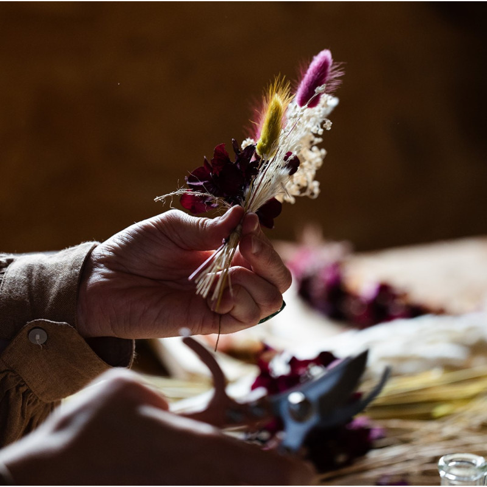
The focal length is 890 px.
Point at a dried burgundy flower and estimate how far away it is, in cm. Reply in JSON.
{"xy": [229, 182], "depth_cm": 48.5}
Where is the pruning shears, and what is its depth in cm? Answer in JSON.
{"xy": [293, 402], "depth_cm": 46.1}
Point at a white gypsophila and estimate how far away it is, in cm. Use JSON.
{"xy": [297, 145], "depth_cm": 48.6}
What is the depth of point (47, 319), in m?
0.509
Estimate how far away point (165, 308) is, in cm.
50.8
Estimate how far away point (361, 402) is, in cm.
50.3
